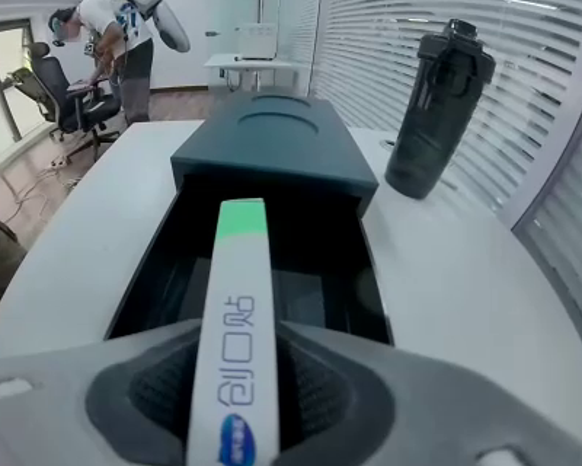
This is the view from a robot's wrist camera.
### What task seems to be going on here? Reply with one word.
Storing

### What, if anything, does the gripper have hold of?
A slim white box with a green end

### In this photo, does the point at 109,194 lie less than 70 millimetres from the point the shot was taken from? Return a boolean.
false

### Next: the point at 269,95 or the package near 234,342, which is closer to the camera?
the package near 234,342

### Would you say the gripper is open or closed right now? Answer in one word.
Closed

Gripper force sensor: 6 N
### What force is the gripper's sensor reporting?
6 N

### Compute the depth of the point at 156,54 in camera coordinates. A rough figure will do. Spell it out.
two thousand four hundred eighty-nine millimetres

